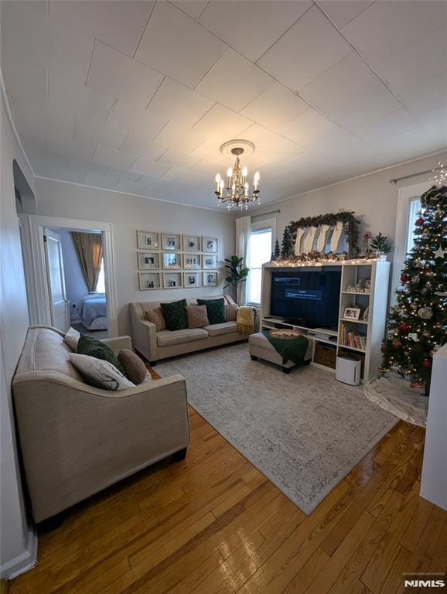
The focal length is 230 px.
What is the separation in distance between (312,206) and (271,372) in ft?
8.88

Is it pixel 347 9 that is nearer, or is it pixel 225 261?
pixel 347 9

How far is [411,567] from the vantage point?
1.10 meters

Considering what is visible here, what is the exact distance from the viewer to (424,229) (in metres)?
2.28

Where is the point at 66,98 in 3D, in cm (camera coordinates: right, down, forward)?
(-115, -146, 173)

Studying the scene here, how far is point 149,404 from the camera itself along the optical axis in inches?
59.3

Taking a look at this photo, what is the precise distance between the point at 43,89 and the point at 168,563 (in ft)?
9.64

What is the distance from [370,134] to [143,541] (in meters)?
3.50

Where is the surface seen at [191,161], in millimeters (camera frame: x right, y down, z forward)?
(-376, -1588, 2750)

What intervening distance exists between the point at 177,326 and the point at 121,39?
3.14m

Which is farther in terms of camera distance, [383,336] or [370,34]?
[383,336]

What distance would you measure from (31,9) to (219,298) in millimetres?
3752

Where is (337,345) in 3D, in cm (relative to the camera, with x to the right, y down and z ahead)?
(149, 63, 307)

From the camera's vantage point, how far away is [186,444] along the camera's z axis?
5.51 ft

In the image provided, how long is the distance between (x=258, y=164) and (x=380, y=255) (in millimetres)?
1821

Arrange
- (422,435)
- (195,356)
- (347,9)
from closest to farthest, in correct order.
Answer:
(347,9)
(422,435)
(195,356)

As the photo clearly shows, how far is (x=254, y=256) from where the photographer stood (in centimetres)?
496

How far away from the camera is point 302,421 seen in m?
2.14

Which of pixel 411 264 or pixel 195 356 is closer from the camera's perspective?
pixel 411 264

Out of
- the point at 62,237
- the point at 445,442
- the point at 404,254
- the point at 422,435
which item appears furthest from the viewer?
the point at 62,237

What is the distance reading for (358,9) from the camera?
3.77ft

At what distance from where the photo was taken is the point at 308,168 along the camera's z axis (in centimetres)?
300

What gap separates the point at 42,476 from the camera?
1.19 meters
